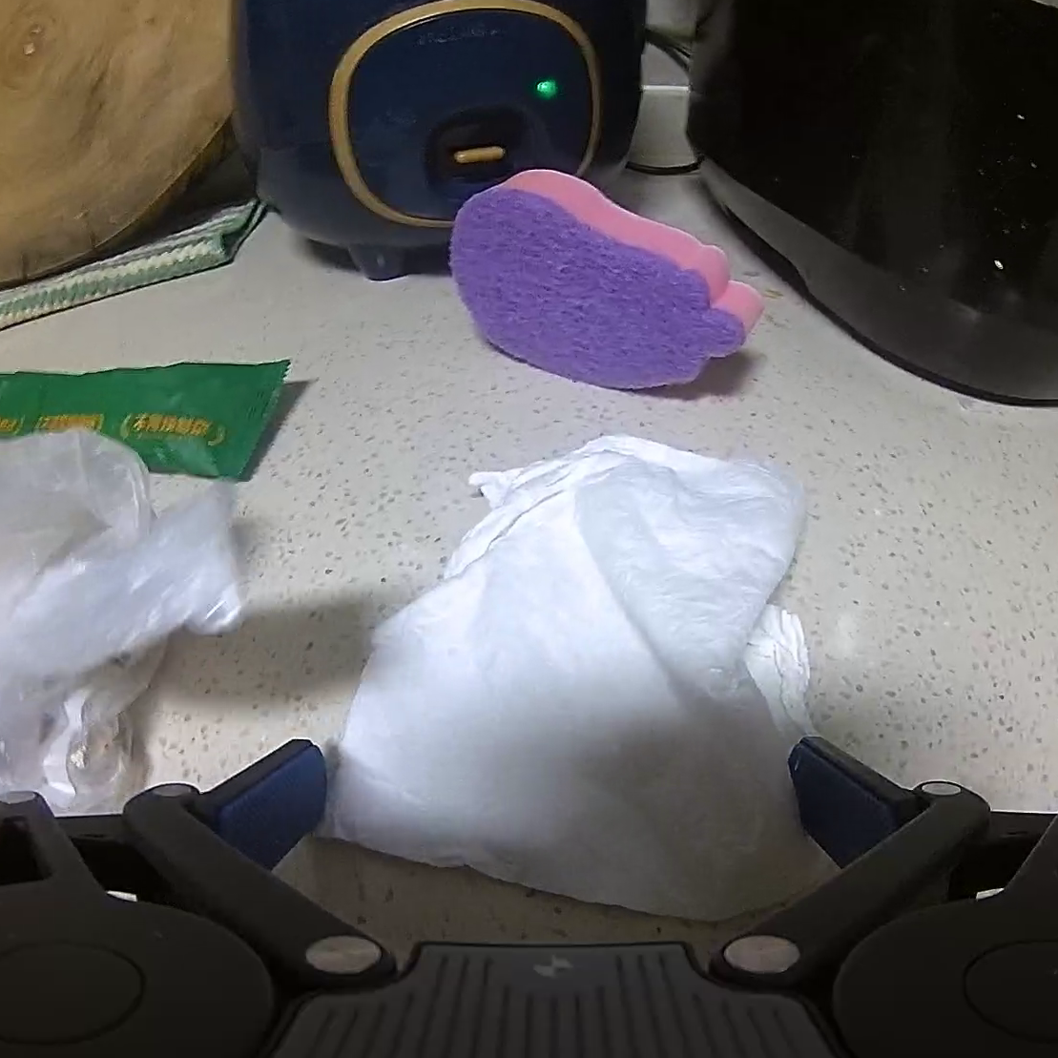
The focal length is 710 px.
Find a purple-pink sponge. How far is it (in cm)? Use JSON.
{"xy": [601, 284], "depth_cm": 22.6}
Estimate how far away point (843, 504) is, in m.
0.22
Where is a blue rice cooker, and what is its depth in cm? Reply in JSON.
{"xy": [437, 84], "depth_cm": 23.7}
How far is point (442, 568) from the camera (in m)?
0.20
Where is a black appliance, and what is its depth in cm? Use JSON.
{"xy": [972, 160], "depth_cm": 19.0}
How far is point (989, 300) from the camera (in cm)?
21.9
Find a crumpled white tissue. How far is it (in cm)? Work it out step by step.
Position in the image: (590, 656)
Opposite edges: (385, 621), (805, 713)
Size in the image = sqrt((805 - 385)**2 + (713 - 621)**2) = 430 px
Actual size ~ 10.7 cm
Distance = focal length * actual size / size in the image = 710 * 10.7 / 430 = 17.7 cm
